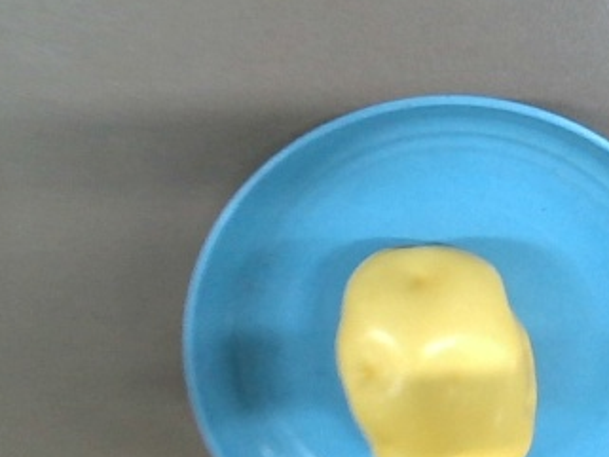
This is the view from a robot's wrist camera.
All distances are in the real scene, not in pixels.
Query: What's the distance between the spot at pixel (181, 310) and the spot at pixel (55, 387)? Reply in plain English.
Result: The Euclidean distance from the spot at pixel (181, 310) to the spot at pixel (55, 387) measures 74mm.
Query: Depth-wise, how much farther is the spot at pixel (181, 310) than the spot at pixel (494, 427)? Reply in plain English.
Result: The spot at pixel (181, 310) is more remote from the camera than the spot at pixel (494, 427) by 85mm.
Query: How far off is the spot at pixel (594, 228) from whoever took this picture? Reply in plain English.
Result: The distance between the lens and the spot at pixel (594, 228) is 252mm.
Query: How far into the scene is the spot at pixel (477, 146), counting from the camera? Reply in plain English.
Result: The depth of the spot at pixel (477, 146) is 257mm.
Query: I'd like to know which is nearer the camera: the spot at pixel (55, 387) or the spot at pixel (501, 247). Reply in plain English.
Result: Between the spot at pixel (55, 387) and the spot at pixel (501, 247), the one that comes first in depth is the spot at pixel (501, 247).
